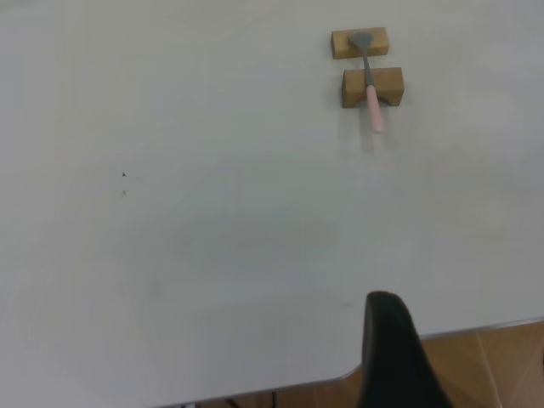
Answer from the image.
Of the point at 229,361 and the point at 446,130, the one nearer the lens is the point at 229,361.
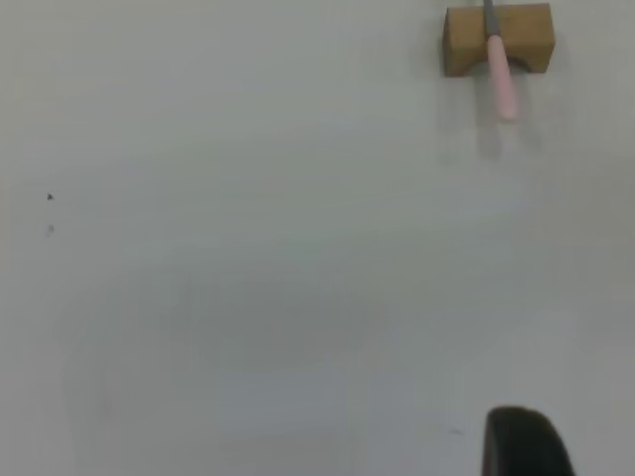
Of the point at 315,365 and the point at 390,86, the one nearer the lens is the point at 315,365.
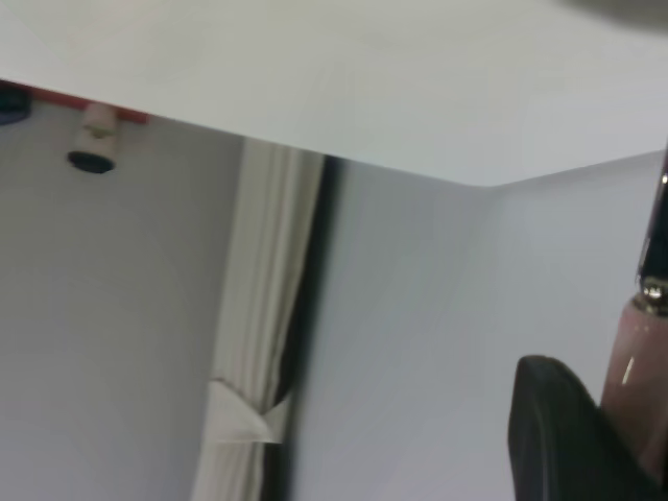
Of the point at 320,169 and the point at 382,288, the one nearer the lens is the point at 382,288.
